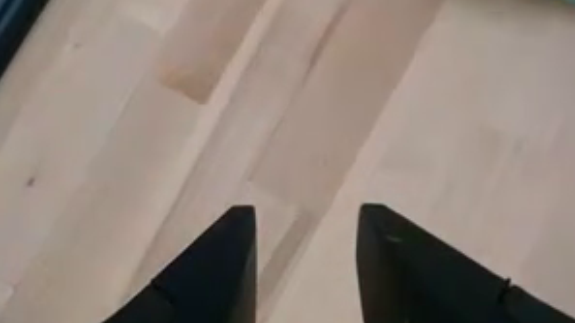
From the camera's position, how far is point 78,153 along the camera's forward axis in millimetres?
378

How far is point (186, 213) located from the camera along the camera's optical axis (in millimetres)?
350

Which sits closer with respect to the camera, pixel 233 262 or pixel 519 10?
pixel 233 262

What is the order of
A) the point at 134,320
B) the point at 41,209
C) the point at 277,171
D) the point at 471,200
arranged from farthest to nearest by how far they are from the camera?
the point at 41,209
the point at 277,171
the point at 471,200
the point at 134,320

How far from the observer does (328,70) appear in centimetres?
34.9

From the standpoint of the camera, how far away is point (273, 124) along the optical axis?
0.350 metres

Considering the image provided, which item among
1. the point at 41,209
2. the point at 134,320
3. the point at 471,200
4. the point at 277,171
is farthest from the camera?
the point at 41,209

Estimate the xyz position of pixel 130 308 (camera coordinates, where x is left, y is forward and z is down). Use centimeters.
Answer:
(1.8, 6.9, 1.6)

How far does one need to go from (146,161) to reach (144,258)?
0.185 ft

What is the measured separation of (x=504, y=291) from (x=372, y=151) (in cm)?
25.7

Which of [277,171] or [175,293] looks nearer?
[175,293]

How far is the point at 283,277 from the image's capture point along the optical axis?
1.074 ft

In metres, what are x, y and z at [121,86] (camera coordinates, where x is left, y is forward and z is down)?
(0.104, 0.382, -0.047)

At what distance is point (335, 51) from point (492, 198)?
114 mm

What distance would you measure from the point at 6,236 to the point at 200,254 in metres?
0.334

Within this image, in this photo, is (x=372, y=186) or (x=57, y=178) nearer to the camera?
(x=372, y=186)

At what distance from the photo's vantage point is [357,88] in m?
0.343

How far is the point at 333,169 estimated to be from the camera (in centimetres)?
33.5

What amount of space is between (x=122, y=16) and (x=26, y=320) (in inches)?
7.68

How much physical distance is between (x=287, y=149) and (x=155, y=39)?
114mm

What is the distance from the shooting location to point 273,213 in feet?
1.108

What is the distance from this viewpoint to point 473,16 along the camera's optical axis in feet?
1.103

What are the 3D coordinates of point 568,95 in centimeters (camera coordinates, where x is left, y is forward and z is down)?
(-13.7, 31.4, -3.3)
